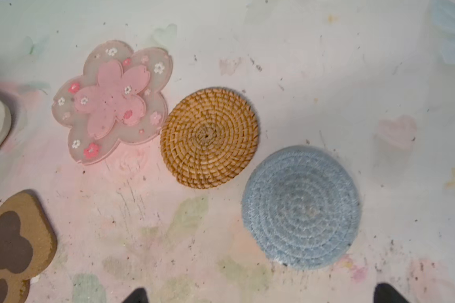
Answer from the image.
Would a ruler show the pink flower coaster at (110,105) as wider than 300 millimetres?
no
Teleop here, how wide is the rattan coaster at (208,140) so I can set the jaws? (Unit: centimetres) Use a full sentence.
Measured across, the rattan coaster at (208,140) comes to 11.1 centimetres.
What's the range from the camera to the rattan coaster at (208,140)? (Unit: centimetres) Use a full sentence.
Measured from the camera, the rattan coaster at (208,140) is 29.4 centimetres away.
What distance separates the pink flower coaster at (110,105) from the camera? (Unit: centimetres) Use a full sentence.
The pink flower coaster at (110,105) appears at a camera distance of 33.3 centimetres.
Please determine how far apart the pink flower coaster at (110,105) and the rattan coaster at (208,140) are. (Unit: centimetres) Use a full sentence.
The real-world distance between the pink flower coaster at (110,105) and the rattan coaster at (208,140) is approximately 14.1 centimetres.
